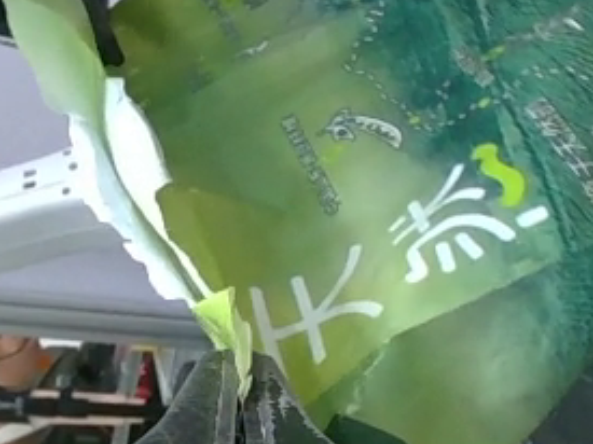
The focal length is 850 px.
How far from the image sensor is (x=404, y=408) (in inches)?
6.22

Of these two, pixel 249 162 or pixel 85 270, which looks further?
pixel 85 270

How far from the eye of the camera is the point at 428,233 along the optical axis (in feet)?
0.563

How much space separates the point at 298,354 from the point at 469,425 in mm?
35

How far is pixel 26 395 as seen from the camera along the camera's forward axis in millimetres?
855

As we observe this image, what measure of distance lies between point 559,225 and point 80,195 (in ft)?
1.251

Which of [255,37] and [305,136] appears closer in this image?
[305,136]

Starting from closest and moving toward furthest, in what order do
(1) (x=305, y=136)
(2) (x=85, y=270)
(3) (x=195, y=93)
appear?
(1) (x=305, y=136) < (3) (x=195, y=93) < (2) (x=85, y=270)

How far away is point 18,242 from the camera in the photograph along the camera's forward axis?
51.8cm

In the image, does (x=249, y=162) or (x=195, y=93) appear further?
(x=195, y=93)

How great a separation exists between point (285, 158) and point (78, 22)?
7.9cm

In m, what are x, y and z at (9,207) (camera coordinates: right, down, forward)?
(-0.173, -0.008, 0.504)

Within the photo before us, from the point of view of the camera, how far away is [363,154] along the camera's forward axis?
19.1 cm

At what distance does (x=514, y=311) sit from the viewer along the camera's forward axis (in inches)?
6.25

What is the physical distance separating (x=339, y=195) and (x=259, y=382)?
0.069m

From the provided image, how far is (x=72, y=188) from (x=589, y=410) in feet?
1.035

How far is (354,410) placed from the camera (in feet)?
0.519

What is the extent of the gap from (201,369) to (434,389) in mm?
50

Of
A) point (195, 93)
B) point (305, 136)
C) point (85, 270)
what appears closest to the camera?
point (305, 136)

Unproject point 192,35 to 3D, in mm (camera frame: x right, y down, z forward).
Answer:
(-29, -53, 242)

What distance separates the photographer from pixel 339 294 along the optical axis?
171 millimetres

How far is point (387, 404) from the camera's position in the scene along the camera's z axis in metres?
0.158

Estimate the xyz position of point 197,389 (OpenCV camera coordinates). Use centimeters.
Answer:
(-1.4, 2.4, 12.0)
